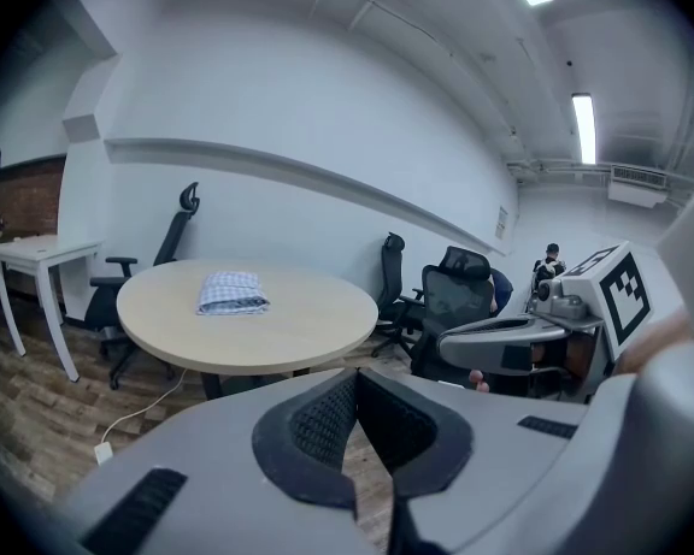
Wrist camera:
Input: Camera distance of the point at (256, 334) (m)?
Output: Estimated at 0.376 m.
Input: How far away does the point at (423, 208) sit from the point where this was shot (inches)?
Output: About 70.6 in.
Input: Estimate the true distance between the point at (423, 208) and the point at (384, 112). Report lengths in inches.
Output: approx 41.1 in
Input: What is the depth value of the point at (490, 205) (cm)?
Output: The point at (490, 205) sits about 240.2 cm away.
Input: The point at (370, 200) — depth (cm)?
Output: That's 166.5 cm.
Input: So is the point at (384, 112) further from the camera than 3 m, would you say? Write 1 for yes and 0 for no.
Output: 0
